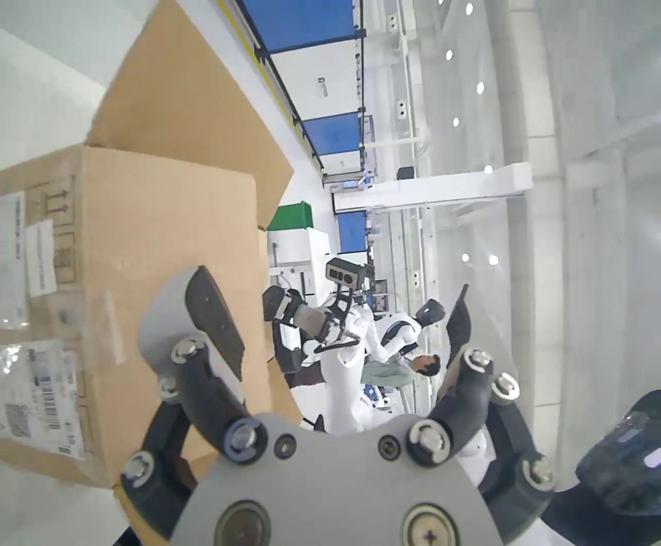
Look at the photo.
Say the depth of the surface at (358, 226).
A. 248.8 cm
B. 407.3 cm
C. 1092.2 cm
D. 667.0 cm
D
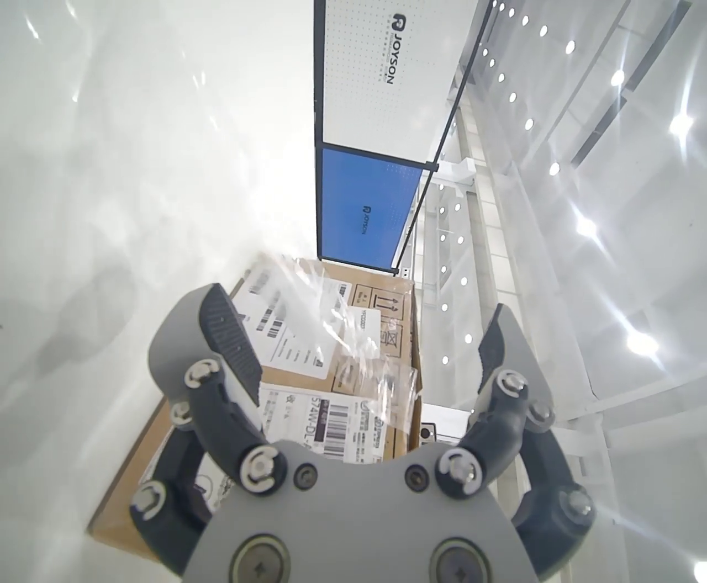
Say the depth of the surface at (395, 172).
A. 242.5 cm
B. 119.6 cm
A
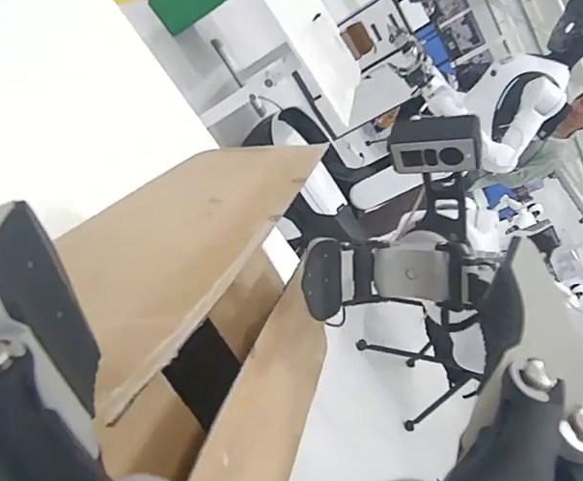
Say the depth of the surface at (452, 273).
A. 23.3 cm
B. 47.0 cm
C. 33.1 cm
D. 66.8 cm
C
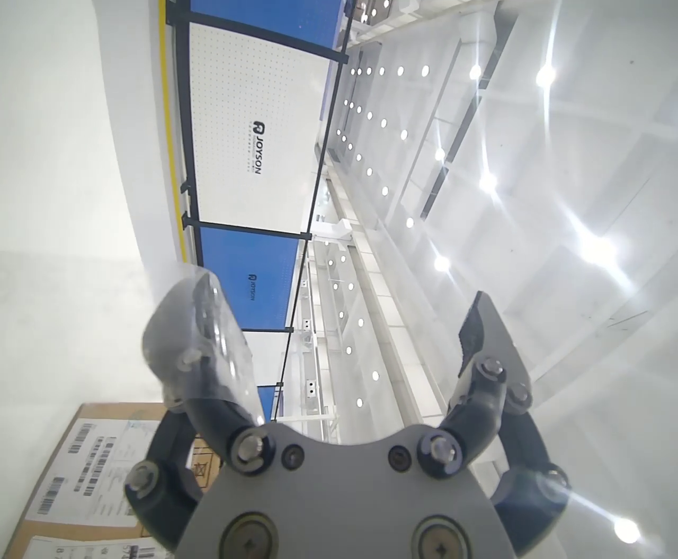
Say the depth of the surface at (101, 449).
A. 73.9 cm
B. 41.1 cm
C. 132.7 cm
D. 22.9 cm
D
